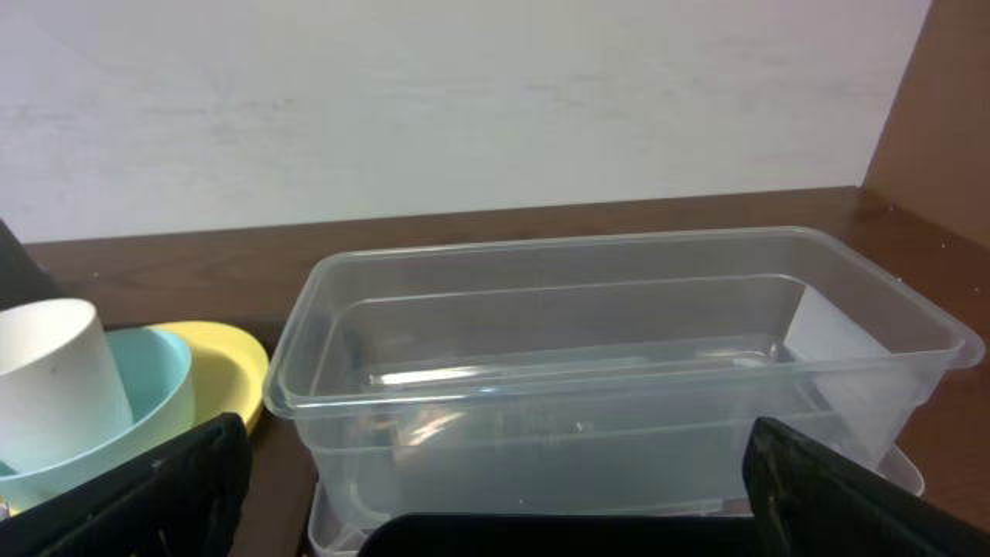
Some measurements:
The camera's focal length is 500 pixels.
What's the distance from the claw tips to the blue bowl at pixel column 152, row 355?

33.0 cm.

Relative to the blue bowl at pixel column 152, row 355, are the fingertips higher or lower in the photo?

Lower.

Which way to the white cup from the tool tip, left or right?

Left.

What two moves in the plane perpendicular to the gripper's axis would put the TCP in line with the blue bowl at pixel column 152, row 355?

22.9 cm left and 11.6 cm down.

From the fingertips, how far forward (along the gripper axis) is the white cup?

13.6 cm.

